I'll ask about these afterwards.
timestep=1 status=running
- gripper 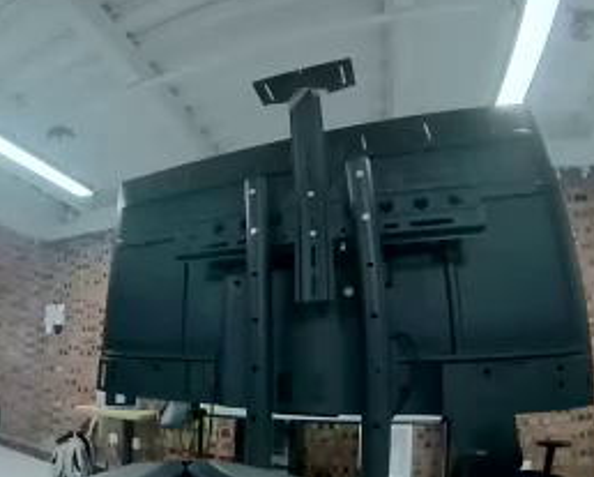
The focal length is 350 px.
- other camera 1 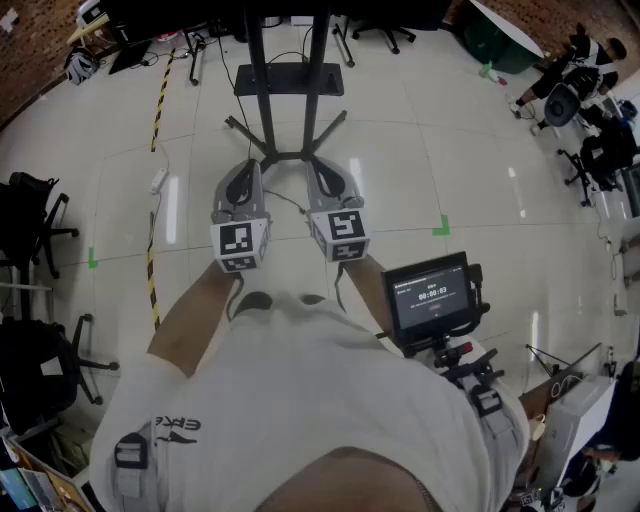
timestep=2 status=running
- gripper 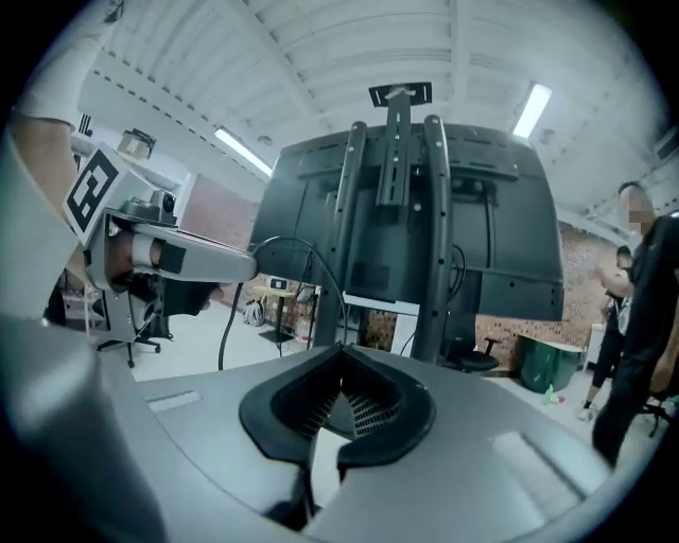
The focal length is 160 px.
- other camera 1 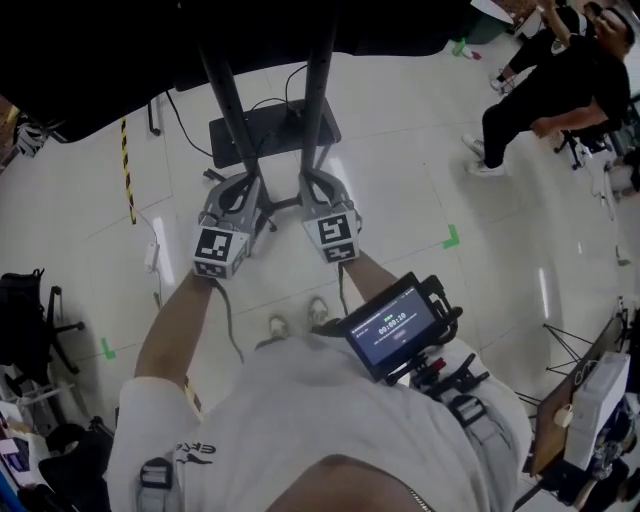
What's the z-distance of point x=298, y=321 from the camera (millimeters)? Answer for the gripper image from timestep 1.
Approximately 717 mm.
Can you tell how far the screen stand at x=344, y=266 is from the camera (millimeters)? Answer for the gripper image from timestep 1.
Approximately 738 mm.
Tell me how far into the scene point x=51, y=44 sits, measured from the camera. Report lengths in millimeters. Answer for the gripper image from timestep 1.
Approximately 1601 mm.
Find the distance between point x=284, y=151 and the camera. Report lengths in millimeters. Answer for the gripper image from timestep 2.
Approximately 701 mm.
